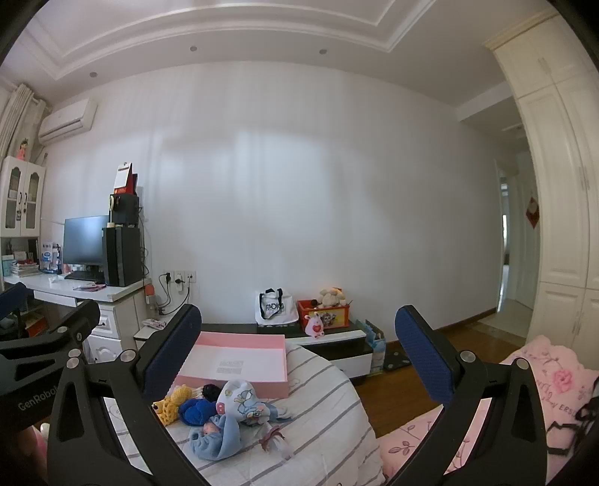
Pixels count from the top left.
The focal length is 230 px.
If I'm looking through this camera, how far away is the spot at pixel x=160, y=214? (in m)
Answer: 1.490 meters or so.
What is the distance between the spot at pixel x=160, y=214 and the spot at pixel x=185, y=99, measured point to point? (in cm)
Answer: It comes to 98.4 centimeters.
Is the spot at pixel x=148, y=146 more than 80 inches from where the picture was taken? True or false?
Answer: false
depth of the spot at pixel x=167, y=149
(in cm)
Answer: Its depth is about 148.4 centimeters.
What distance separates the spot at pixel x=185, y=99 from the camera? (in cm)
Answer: Roughly 149.1 centimeters.
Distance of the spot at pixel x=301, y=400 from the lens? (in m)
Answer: 0.397 meters, roughly.
